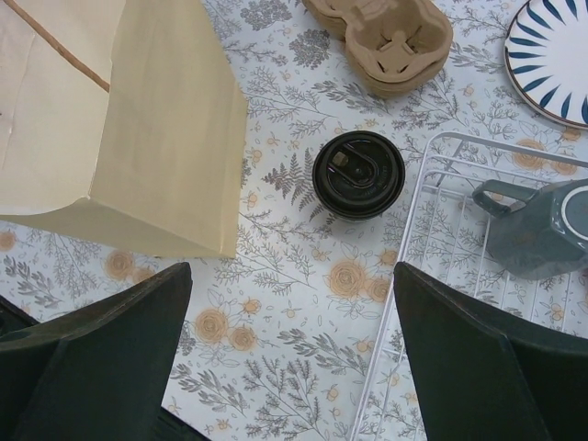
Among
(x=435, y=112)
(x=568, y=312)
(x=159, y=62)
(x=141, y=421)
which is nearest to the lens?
(x=141, y=421)

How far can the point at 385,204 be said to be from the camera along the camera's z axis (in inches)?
13.64

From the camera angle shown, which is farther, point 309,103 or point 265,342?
point 309,103

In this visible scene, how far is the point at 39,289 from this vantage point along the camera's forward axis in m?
0.471

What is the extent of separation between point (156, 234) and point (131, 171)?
75mm

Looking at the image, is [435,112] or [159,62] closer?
[159,62]

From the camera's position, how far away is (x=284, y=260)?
1.441 feet

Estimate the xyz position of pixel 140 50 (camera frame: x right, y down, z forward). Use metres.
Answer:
(-0.096, -0.108, 0.222)

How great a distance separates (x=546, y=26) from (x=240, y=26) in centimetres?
40.2

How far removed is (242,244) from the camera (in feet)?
1.475

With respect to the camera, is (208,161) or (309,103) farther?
(309,103)

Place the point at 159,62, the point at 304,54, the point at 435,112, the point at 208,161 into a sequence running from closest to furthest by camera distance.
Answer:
1. the point at 159,62
2. the point at 208,161
3. the point at 435,112
4. the point at 304,54

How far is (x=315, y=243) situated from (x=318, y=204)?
0.049 m

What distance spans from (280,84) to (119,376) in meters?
0.460

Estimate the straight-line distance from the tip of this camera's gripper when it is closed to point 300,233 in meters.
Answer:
0.294

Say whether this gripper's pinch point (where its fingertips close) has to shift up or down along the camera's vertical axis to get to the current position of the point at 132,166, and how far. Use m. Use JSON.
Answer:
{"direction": "up", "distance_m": 0.055}

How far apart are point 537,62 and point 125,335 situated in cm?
54.1

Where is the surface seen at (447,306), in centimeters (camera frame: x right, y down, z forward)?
(4.1, 2.2, 9.6)

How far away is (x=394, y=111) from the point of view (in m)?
0.461

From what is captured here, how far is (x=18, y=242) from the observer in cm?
48.9

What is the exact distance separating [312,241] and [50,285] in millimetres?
351

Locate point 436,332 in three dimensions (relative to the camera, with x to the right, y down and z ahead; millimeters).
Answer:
(41, 31, 103)

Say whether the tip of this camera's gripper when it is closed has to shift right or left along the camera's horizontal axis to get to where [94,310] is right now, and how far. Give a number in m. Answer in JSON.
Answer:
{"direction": "left", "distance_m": 0.050}

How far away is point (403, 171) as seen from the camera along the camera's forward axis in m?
0.345

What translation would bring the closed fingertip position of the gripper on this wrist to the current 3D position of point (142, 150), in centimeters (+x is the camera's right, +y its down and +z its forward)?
(-9.5, -6.6, 8.0)

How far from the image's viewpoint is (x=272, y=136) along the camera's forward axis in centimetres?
47.4

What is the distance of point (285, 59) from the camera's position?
496 mm
